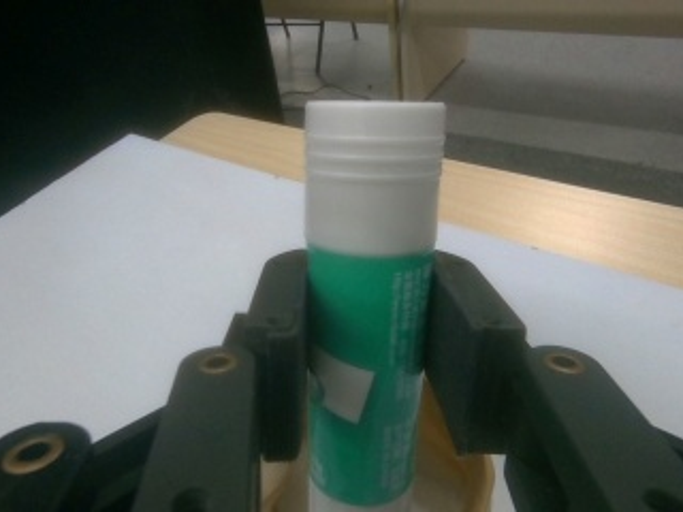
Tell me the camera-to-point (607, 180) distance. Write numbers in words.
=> one hundred thirty-eight centimetres
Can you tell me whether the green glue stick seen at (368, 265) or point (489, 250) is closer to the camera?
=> the green glue stick seen at (368, 265)
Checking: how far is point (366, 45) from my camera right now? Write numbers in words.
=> two hundred twenty-seven centimetres
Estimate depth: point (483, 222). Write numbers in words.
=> thirty-three centimetres
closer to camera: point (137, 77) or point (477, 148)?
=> point (137, 77)
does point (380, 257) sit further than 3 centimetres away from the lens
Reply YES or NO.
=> YES
